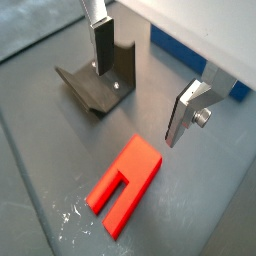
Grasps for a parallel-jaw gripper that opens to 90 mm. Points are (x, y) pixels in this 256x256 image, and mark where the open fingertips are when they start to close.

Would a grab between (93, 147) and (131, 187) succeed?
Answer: No

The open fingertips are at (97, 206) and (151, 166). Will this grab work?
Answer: No

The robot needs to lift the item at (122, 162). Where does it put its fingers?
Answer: [[108, 164], [147, 206]]

